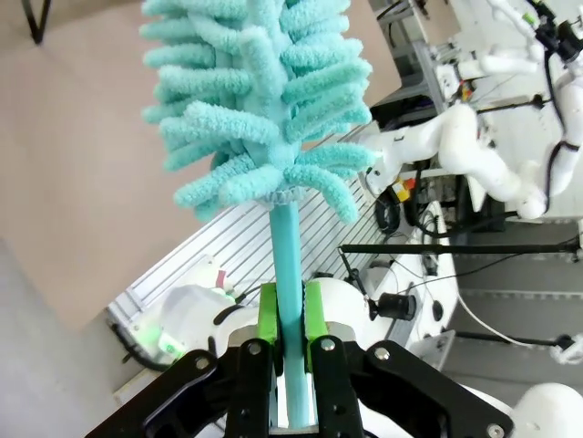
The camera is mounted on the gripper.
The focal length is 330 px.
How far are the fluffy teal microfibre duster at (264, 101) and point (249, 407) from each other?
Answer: Taking depth into account, the fluffy teal microfibre duster at (264, 101) and point (249, 407) are 86mm apart.
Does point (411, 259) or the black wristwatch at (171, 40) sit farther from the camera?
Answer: I can't see the black wristwatch here.
